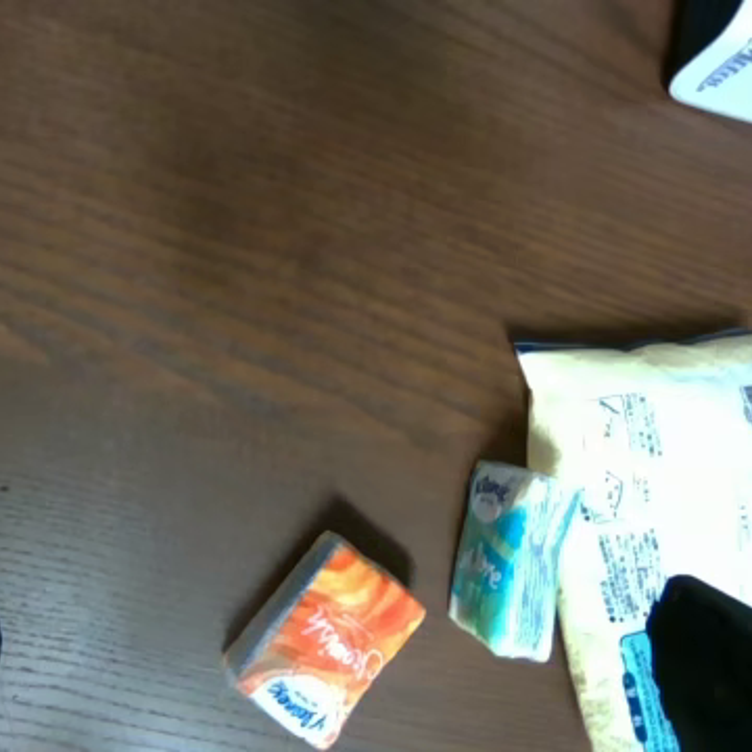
Which vertical rule-of-thirds line is the green packet at column 519, row 502 nearer to: right or left?
right
Where would you grab the green packet at column 519, row 502, its left or right side, to pull it in toward the middle of the image?
left
